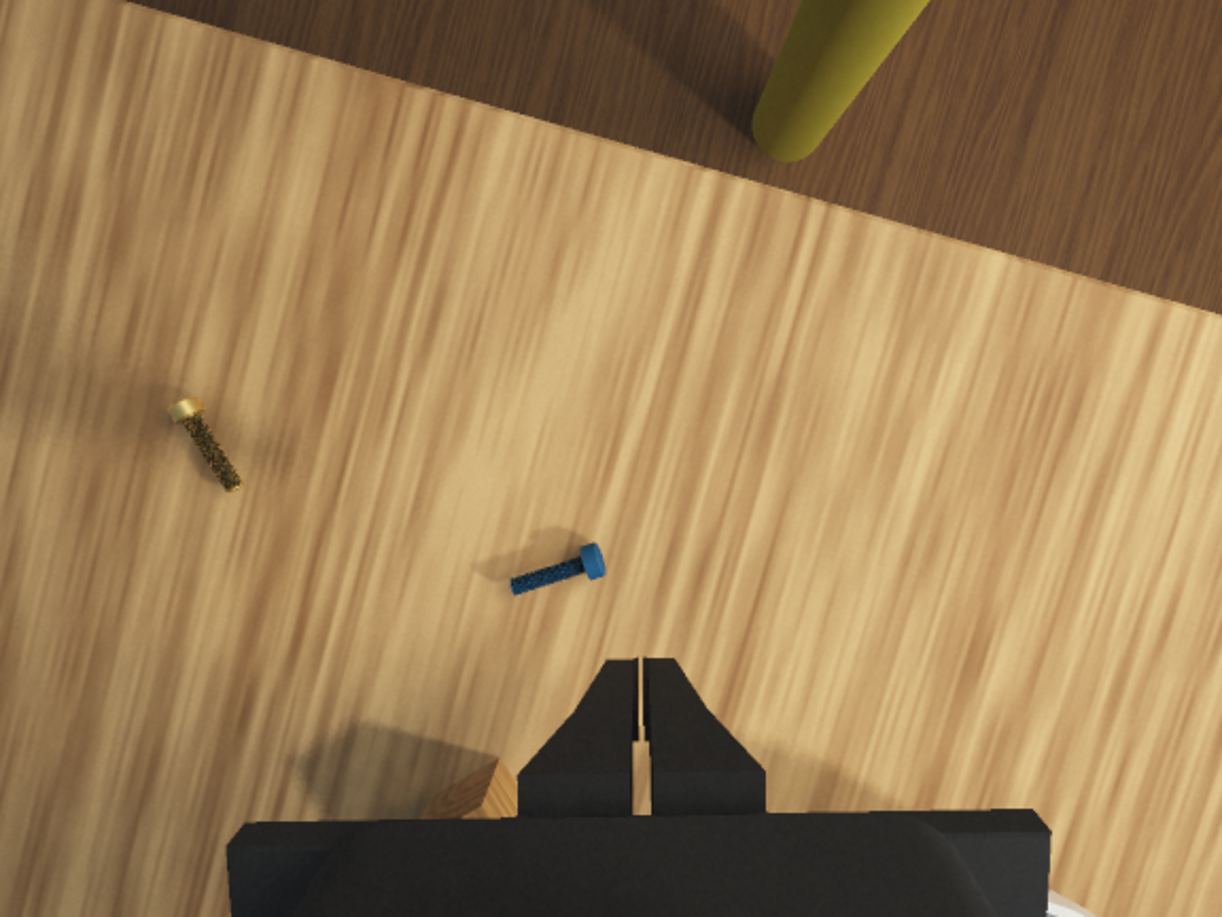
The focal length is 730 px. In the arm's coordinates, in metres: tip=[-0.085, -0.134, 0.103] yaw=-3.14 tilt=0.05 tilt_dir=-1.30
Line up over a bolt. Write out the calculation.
Bolt: pixel (563, 572)
Where the gripper would land: (642, 585)
Offset right in the image ≈ -0.025 m
Offset up in the image ≈ 0.007 m
Image right, in the arm's axes = (cos(yaw), sin(yaw)) = (cos(-3.14), sin(-3.14)) = (-1.000, -0.002)
Image up, in the arm's axes = (-sin(yaw), cos(yaw)) = (0.002, -1.000)
Move = offset right × image right + offset up × image up = -0.025 × (-1.000, -0.002) + 0.007 × (0.002, -1.000) = (0.025, -0.007) m
New position = tip + move = (-0.085, -0.134) + (0.025, -0.007) = (-0.060, -0.141) m
Distance to move = √(0.025² + (-0.007)²) = 0.026 m
Lined up already (within 0.02 m)? 0.026 ≥ 0.02, so no
